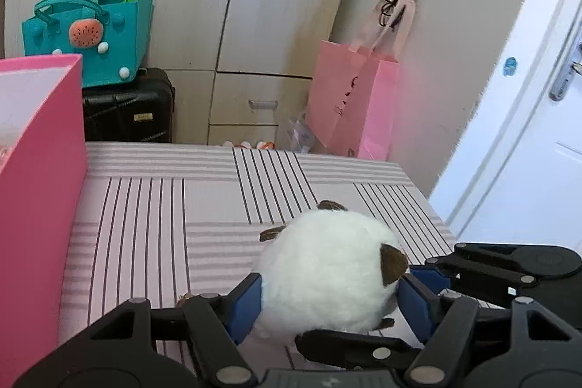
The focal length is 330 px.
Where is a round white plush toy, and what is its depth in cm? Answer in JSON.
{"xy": [329, 275], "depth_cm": 14.2}
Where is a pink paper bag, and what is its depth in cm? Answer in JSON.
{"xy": [351, 102], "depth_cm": 74.0}
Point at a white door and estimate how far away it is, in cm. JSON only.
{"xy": [567, 107], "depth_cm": 55.4}
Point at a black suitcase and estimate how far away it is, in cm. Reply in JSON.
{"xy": [130, 111], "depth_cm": 66.4}
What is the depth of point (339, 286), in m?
0.141
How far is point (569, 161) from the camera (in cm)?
68.0
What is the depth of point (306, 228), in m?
0.155
